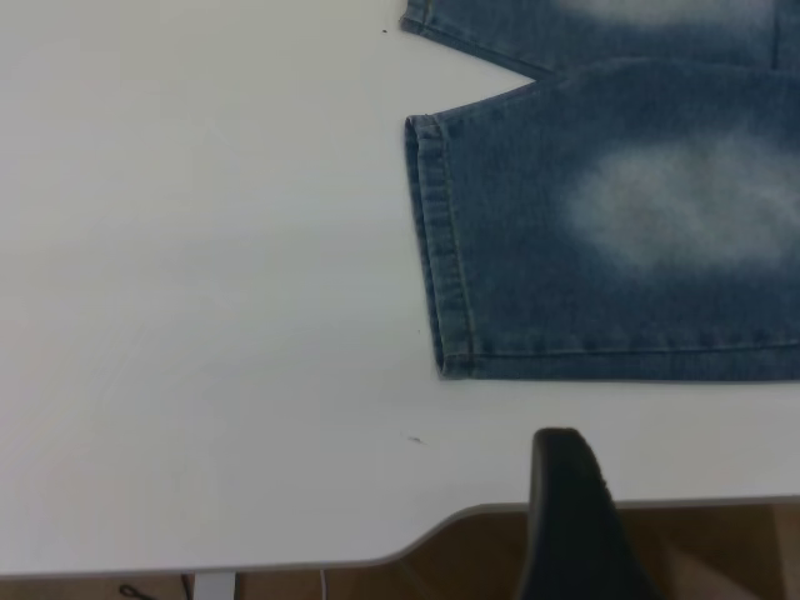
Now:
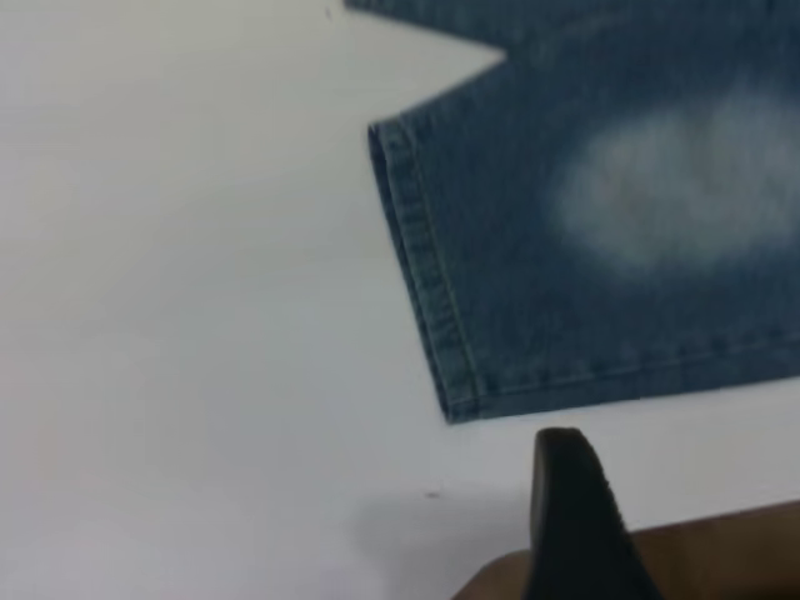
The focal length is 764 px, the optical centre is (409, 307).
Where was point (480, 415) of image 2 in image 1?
[473, 374]
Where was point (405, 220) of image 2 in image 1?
[428, 198]
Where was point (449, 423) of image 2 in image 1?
[442, 376]
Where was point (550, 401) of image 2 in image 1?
[542, 369]
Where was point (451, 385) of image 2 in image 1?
[449, 340]
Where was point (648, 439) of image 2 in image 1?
[631, 418]
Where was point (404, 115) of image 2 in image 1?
[439, 114]
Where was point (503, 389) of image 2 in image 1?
[498, 351]
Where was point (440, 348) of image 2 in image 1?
[444, 308]
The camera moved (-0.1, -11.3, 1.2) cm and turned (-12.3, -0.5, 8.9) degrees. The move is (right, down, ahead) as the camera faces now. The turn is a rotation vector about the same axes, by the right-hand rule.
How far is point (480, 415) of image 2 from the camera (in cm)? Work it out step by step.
In image 1: (473, 374)
Lens distortion: small
Corrected for the turn = (473, 374) rotated by (12.3, 0.5, -8.9) degrees = (477, 199)
Shift in y = 199 - 415 = -216 px
Pixels from centre = 199 - 307 = -108 px
Depth = (focal length × move down - pixels from centre × move ahead) / shift = (764 × (-11.3) - (-108) × 1.2) / (-216) = (-8633.2 - (-129.6)) / (-216) = -8503.6 / (-216) = 39.4 cm
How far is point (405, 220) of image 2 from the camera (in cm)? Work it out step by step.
In image 1: (428, 198)
Lens distortion: small
Corrected for the turn = (428, 198) rotated by (12.3, 0.5, -8.9) degrees = (405, 21)
Shift in y = 21 - 220 = -199 px
Pixels from centre = 21 - 307 = -286 px
Depth = (focal length × move down - pixels from centre × move ahead) / shift = (764 × (-11.3) - (-286) × 1.2) / (-199) = (-8633.2 - (-343.2)) / (-199) = -8290 / (-199) = 41.7 cm
